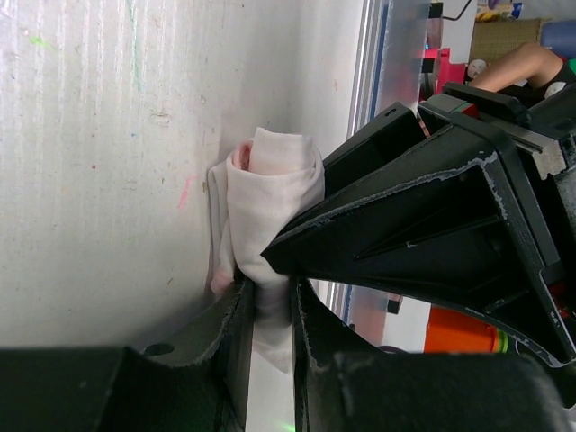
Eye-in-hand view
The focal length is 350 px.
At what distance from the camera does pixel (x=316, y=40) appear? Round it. 20 centimeters or so.
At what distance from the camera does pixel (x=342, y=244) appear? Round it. 12 centimeters or so.
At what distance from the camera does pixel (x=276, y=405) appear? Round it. 22 centimeters or so.
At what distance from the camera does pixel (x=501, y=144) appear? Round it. 9 centimeters or so.
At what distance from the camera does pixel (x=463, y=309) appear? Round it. 13 centimeters or so.
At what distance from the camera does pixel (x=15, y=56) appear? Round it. 6 centimeters or so.
